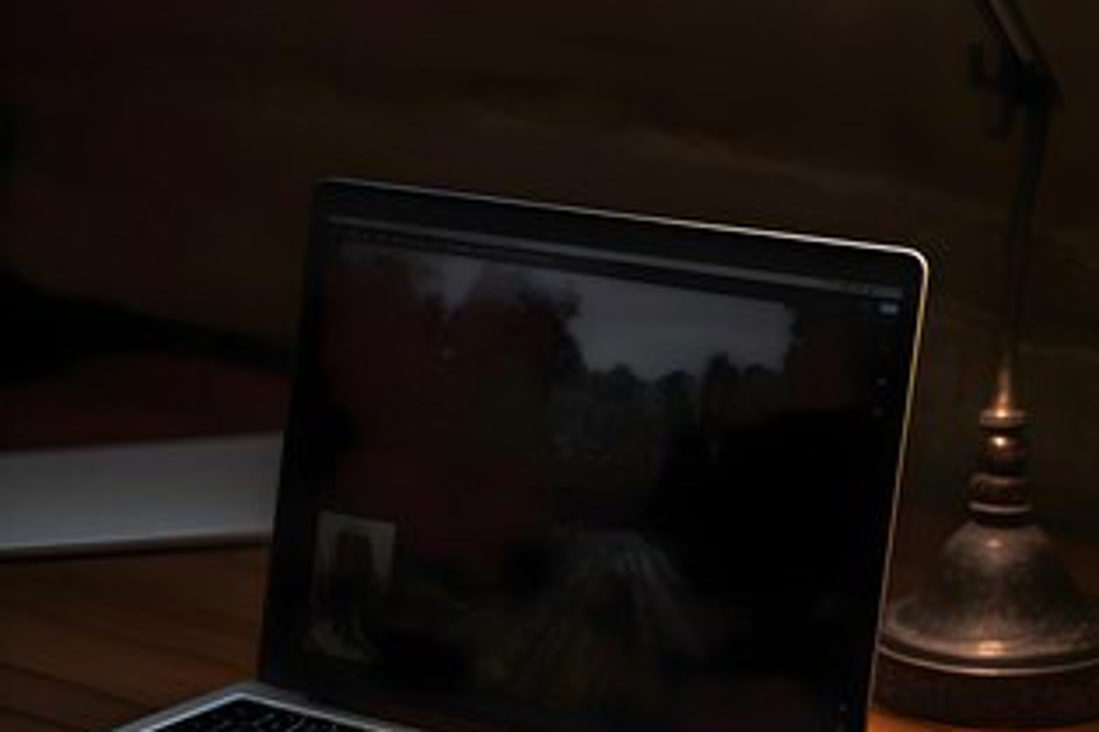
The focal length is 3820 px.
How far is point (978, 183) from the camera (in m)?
1.98
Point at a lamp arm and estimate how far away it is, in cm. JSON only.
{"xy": [1034, 134], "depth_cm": 166.7}
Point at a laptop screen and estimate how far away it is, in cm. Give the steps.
Location: (593, 481)
Opposite edges: (299, 390), (880, 579)
Size in the image = √((880 − 299)² + (579 − 390)²) = 611 px
Actual size ≈ 25.5 cm
Distance from the camera = focal length × actual size ÷ size in the image = 3820 × 25.5 ÷ 611 = 159.4 cm
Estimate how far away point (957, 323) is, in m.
2.02
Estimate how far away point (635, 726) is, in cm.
156.8
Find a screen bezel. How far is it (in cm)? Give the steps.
Location: (610, 250)
Opposite edges: (288, 439), (904, 439)
Size in the image = 904 − 288 = 616 px
Actual size ≈ 26.0 cm
Distance from the camera = focal length × actual size ÷ size in the image = 3820 × 26.0 ÷ 616 = 161.2 cm
